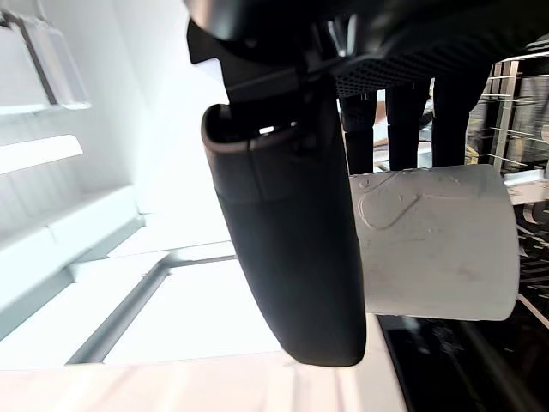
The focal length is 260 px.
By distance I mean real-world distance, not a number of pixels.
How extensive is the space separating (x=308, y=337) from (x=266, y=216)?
45mm

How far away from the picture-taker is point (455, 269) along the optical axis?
8.5 cm

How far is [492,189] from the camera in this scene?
0.089 metres

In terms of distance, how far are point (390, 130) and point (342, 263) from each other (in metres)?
0.090

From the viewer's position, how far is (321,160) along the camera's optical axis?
2.00 inches

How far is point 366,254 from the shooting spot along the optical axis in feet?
0.327

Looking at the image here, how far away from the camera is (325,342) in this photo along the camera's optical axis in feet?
0.255

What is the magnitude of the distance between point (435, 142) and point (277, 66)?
0.108 metres

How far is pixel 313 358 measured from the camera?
0.084 m

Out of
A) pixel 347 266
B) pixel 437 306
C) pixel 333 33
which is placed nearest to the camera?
pixel 333 33

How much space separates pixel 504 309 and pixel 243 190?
0.317 ft

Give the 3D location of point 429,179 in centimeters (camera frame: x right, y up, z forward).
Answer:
(5.4, 1.1, 9.5)

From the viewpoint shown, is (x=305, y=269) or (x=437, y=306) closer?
(x=305, y=269)

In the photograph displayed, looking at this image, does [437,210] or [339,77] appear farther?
[437,210]

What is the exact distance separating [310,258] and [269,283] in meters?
0.013

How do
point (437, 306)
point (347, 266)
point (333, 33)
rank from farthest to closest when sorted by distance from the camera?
point (437, 306) → point (347, 266) → point (333, 33)

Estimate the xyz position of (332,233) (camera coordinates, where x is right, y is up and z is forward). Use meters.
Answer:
(0.012, -0.006, 0.061)

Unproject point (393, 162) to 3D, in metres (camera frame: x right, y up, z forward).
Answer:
(0.057, 0.024, 0.132)

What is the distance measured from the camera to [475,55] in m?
0.058

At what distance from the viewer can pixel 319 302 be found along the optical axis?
70 millimetres

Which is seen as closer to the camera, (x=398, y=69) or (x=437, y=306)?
(x=398, y=69)

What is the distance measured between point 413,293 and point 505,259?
3.1 cm

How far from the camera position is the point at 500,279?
0.083 metres
